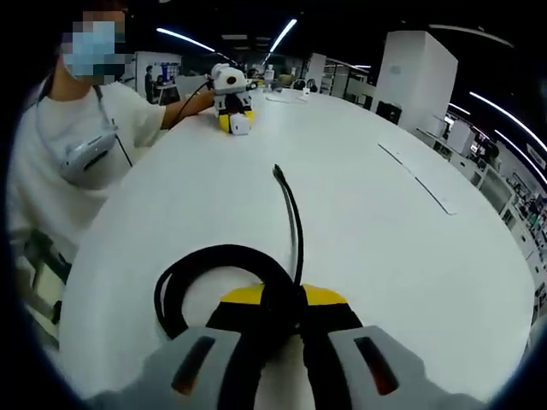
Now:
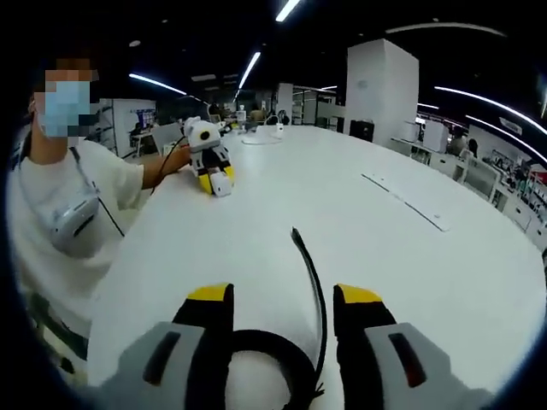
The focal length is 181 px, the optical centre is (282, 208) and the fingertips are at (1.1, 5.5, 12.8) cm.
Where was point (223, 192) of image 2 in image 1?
[240, 131]
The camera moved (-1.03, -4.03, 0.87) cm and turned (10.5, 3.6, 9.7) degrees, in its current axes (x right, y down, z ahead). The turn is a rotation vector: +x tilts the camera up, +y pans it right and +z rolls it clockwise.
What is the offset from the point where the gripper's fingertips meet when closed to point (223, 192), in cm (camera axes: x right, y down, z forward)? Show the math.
In image 1: (240, 131)
Lens distortion: too large to triangulate
Depth by eye: about 34.7 cm
Right of the camera: about -11.9 cm
Down from the camera: about -3.2 cm
From the fingertips = (right, down, depth) - fingertips = (-11.9, -3.2, 34.7) - (1.1, 5.5, 12.8) = (-13.0, -8.7, 21.9) cm
Is that point where the fingertips would close? no
